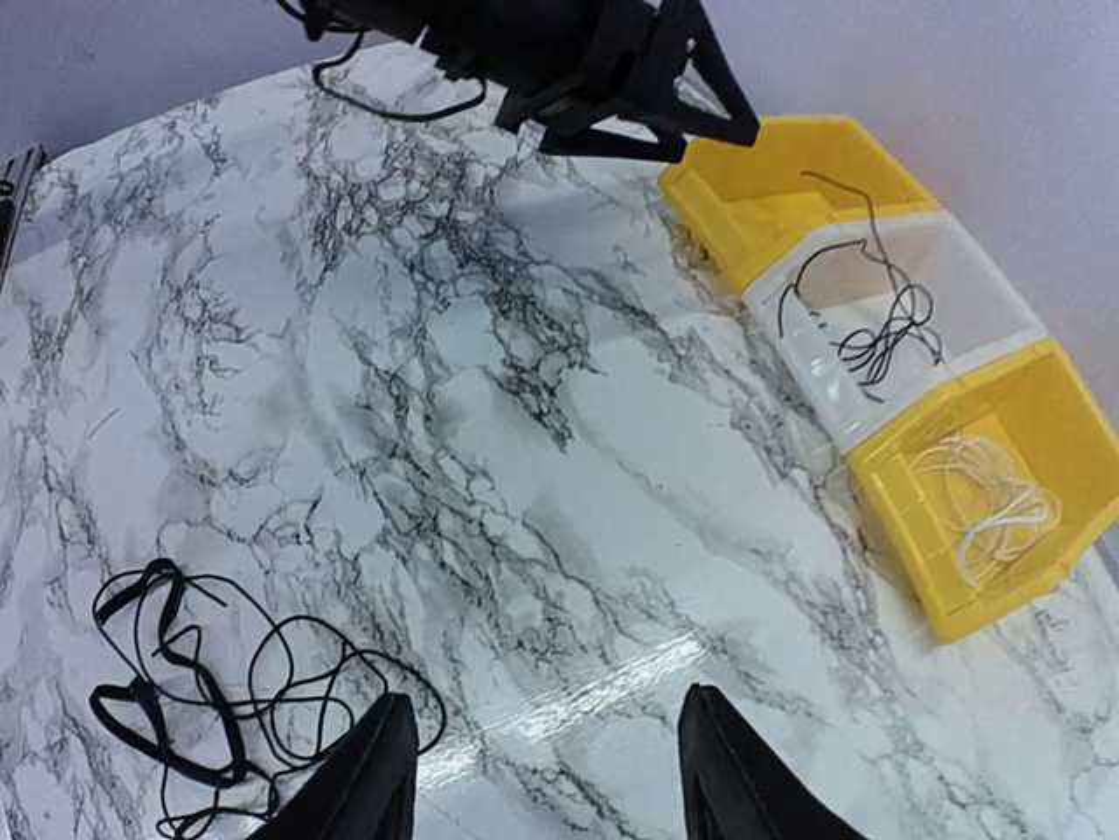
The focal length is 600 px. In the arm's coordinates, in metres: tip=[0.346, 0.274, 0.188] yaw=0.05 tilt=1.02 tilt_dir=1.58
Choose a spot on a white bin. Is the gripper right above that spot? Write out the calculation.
White bin: pixel (985, 322)
Where the gripper would land: (522, 746)
Offset right in the image ≈ 0.320 m
Offset up in the image ≈ 0.230 m
Image right, in the arm's axes = (cos(yaw), sin(yaw)) = (cos(0.05), sin(0.05)) = (0.999, 0.050)
Image up, in the arm's axes = (-sin(yaw), cos(yaw)) = (-0.050, 0.999)
Move = offset right × image right + offset up × image up = 0.320 × (0.999, 0.050) + 0.230 × (-0.050, 0.999) = (0.308, 0.246) m
Goal = tip + move = (0.346, 0.274) + (0.308, 0.246) = (0.654, 0.520) m
Length of the move = √(0.308² + 0.246²) = 0.394 m
Lined up (within 0.02 m)? 0.394 ≥ 0.02, so no
